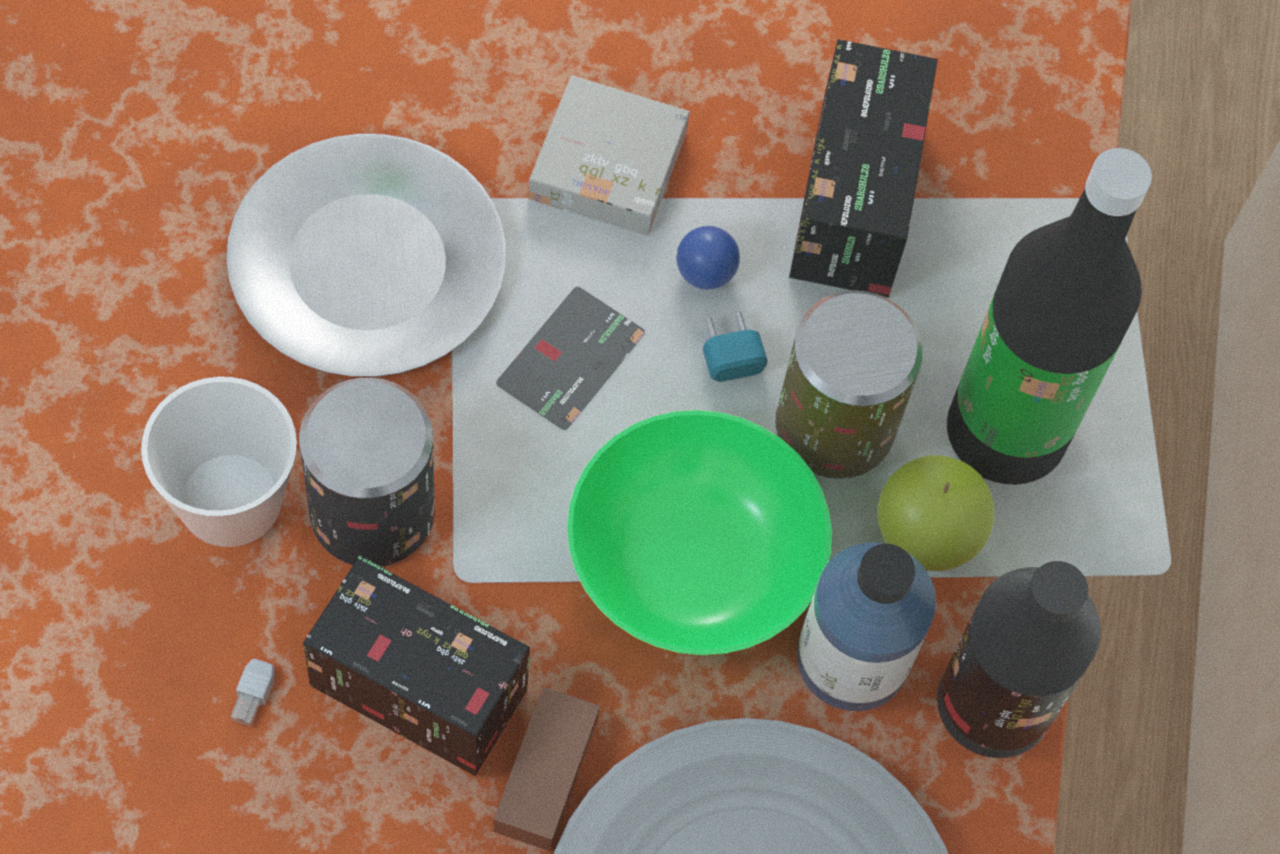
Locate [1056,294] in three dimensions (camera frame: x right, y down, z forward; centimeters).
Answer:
(22.3, -7.1, 135.5)

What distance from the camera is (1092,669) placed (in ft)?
7.634

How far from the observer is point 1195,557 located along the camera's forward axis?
238.2 centimetres

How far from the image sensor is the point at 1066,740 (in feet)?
7.531

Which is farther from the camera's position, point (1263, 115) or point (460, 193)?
point (1263, 115)

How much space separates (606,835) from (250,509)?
0.888 feet

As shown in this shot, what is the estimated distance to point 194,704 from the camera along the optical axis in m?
1.448

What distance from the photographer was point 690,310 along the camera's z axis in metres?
1.578

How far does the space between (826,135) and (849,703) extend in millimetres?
350

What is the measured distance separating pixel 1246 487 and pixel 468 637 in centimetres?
106.5

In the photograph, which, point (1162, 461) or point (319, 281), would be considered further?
point (1162, 461)

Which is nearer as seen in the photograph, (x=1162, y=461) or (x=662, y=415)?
(x=662, y=415)

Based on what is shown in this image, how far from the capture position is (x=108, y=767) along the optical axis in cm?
142.9

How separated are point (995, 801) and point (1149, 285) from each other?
1.151 metres

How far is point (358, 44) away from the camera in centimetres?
164.8

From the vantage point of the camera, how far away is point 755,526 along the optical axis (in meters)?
1.511

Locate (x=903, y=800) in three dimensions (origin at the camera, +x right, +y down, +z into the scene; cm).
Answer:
(14.9, 21.1, 143.3)
